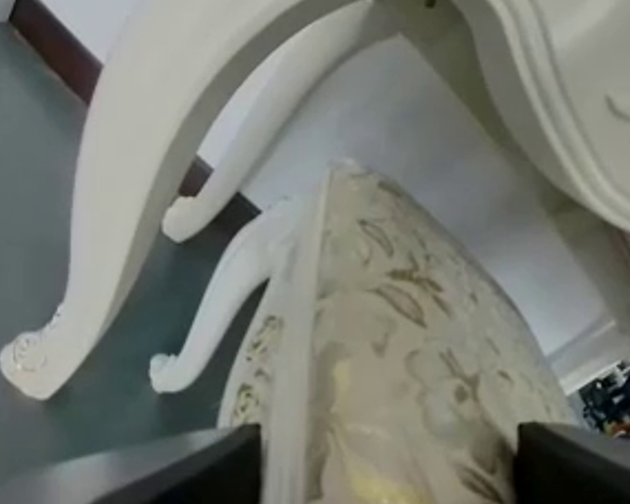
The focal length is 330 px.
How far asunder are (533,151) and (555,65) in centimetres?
4.8

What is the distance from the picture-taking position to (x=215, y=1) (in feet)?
0.430

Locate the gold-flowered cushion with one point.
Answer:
(401, 361)

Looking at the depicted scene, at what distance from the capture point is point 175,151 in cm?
18.3

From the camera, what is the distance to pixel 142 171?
0.184 metres

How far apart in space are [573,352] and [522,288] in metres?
0.265

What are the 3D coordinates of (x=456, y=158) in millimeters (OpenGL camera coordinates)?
(256, 179, -571)

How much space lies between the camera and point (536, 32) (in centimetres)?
11.2

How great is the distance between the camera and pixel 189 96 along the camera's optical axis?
6.20 inches

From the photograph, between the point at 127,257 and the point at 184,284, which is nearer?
the point at 127,257

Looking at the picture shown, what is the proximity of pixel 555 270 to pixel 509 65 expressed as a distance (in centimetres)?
68.8

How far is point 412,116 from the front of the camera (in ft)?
1.823

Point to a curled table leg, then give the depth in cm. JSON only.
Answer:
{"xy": [113, 228], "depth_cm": 21.1}

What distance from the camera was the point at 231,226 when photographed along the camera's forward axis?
0.740 m

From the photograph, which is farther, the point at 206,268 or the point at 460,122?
the point at 206,268

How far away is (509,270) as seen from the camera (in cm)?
65.8

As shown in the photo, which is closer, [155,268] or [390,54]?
[390,54]

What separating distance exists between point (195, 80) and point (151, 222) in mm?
106

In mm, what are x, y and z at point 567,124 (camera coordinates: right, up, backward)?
(114, 62, -122)
